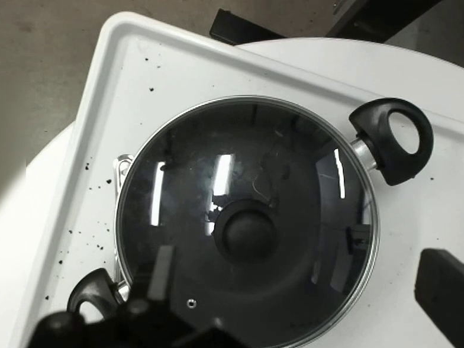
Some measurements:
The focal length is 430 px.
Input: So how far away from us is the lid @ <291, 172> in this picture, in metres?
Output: Looks like 0.465 metres.
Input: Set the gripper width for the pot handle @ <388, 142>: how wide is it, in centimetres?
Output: Just about 5.8 centimetres.
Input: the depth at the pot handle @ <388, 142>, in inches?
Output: Somewhere near 15.7 inches.
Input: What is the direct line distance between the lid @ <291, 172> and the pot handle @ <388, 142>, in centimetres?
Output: Just about 10.4 centimetres.
